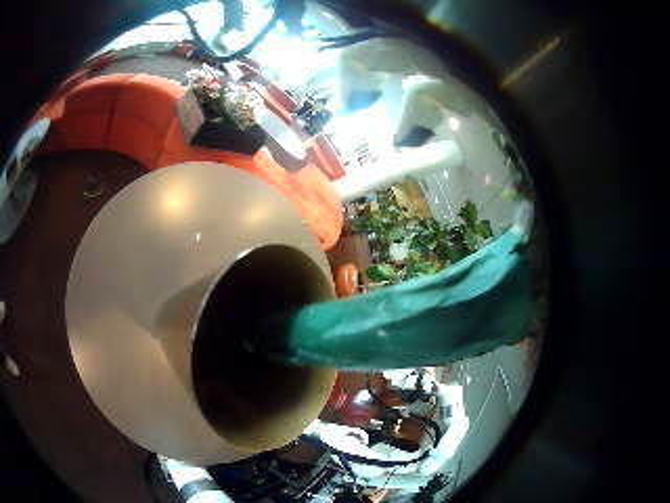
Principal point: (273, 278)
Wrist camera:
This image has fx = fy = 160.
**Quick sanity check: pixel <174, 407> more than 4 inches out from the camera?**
Yes.

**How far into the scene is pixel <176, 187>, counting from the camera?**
30 centimetres.

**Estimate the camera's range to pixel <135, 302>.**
22 centimetres.

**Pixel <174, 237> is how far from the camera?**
29 centimetres.

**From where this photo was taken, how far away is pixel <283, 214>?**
56 centimetres.

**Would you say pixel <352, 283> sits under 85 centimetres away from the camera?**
No.

